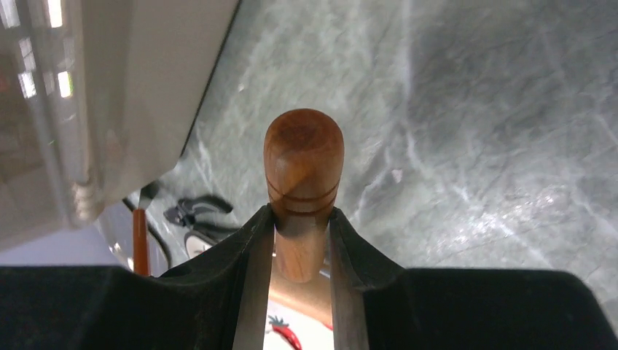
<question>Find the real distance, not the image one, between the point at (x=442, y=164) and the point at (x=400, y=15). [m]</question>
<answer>0.08</answer>
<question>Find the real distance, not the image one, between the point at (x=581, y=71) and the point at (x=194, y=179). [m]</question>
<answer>0.33</answer>
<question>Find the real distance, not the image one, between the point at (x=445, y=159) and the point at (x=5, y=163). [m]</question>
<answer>0.26</answer>
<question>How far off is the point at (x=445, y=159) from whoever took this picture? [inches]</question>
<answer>6</answer>
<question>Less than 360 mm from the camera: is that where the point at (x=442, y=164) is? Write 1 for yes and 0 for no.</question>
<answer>1</answer>
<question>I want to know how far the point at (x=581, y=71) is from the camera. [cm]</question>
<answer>12</answer>
